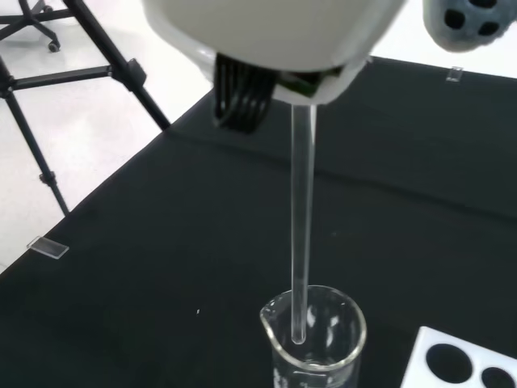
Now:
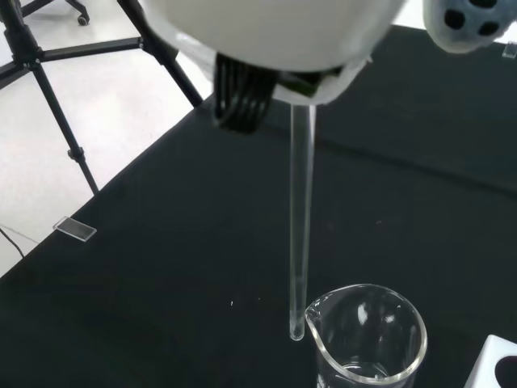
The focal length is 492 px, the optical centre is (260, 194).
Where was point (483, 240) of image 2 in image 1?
[426, 247]
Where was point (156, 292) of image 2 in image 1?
[126, 304]
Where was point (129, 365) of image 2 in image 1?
[101, 372]
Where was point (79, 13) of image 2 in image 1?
[50, 39]
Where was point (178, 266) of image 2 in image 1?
[147, 279]
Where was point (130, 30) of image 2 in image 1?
[99, 59]
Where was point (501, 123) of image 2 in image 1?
[444, 141]
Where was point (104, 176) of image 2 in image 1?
[76, 199]
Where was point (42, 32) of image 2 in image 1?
[13, 59]
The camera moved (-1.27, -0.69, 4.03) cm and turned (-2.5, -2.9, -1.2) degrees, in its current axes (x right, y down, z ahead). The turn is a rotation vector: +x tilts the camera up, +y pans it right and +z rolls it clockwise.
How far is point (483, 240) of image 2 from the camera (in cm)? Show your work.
In image 1: (426, 247)
Lens distortion: small
Without the rotation = (426, 247) rotated by (2.5, 2.9, 1.2) degrees = (453, 230)
Shift in x = 453 − 483 = -30 px
Pixels from centre = 453 − 260 = 193 px
Depth = (focal length × move right − pixels from centre × move ahead) ÷ shift = (492 × (-1.27) − 193 × 4.03) ÷ (-30) = (-624.84 − 777.79) ÷ (-30) = -1402.63 ÷ (-30) = 46.8 cm
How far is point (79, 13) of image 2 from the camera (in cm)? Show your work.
In image 1: (50, 39)
Lens distortion: small
Without the rotation = (50, 39) rotated by (2.5, 2.9, 1.2) degrees = (79, 14)
Shift in y = 14 − 13 = 1 px, too small to triangulate
Depth ≈ 267.5 cm
